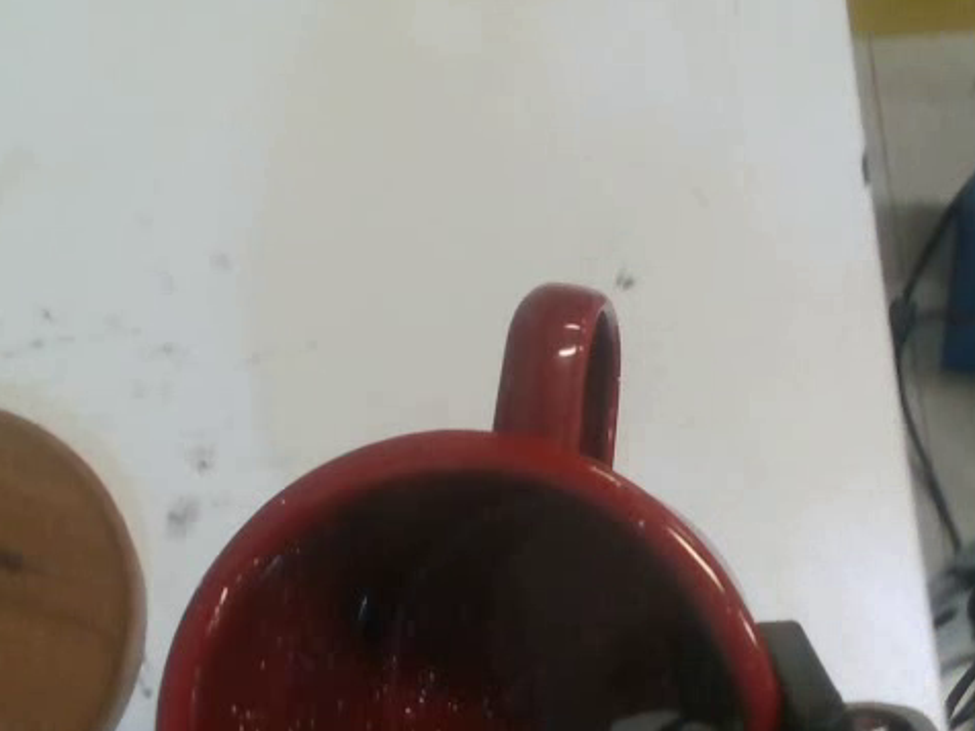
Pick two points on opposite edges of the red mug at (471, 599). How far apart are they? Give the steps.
Actual span ≈ 8.0 cm
Opposite edges: (160, 697), (691, 530)
Apparent span = √((691 − 160)² + (697 − 530)²) = 557 px
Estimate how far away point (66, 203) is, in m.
0.441
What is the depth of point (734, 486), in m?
0.400
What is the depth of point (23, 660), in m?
0.377
